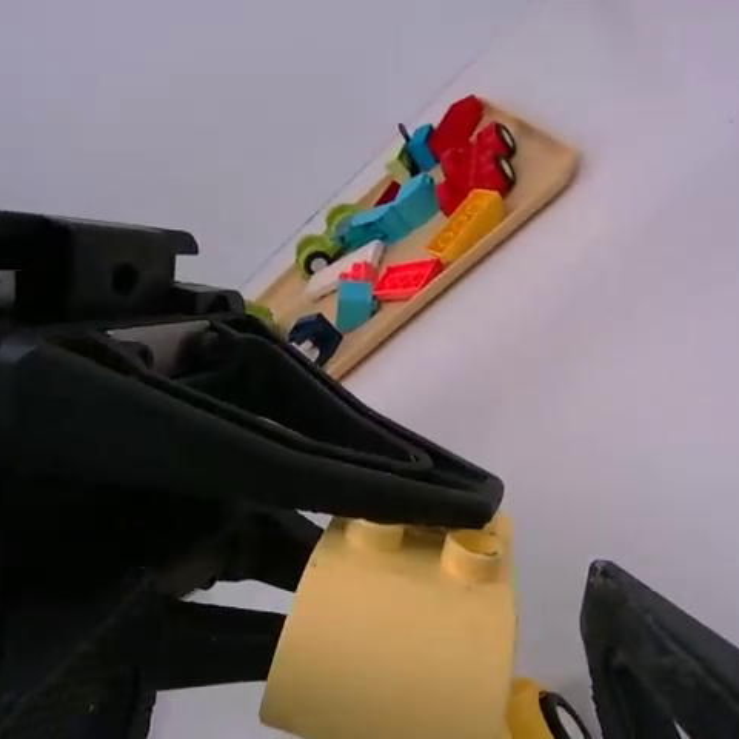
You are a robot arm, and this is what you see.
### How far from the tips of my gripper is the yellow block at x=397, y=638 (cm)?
1.2 cm

